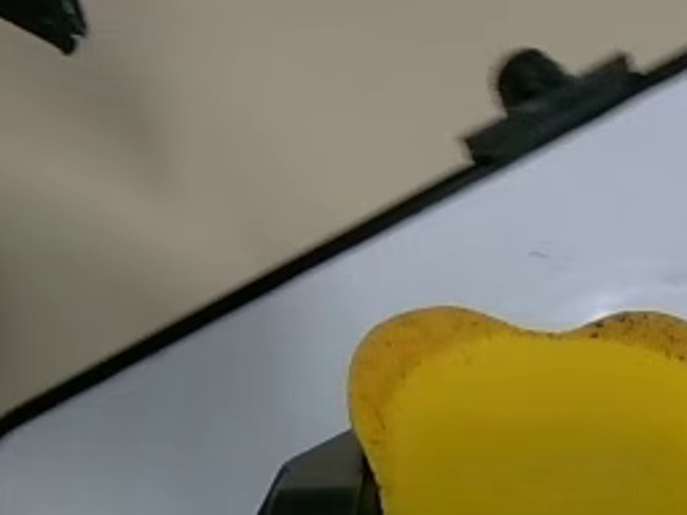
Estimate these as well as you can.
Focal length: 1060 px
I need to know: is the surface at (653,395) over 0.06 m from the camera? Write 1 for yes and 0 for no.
1
